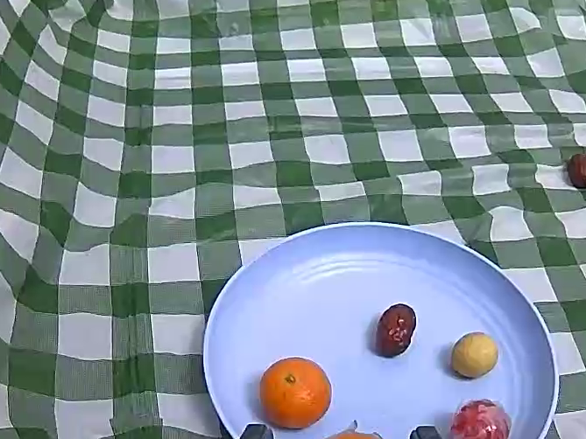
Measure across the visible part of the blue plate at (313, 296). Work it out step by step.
True size ≈ 20.1 cm
Opposite edges: (203, 350), (549, 341)
Apparent size = √((549 − 203)² + (350 − 341)²) = 346 px
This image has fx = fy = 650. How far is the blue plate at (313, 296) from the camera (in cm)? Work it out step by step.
Distance from the camera = focal length × true size / apparent size = 650 × 20.1 / 346 = 37.8 cm
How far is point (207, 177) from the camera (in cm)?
48.3
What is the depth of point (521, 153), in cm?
53.2
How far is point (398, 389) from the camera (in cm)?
36.5
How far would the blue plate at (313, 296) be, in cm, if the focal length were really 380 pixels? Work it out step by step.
Distance from the camera = focal length × true size / apparent size = 380 × 20.1 / 346 = 22.1 cm
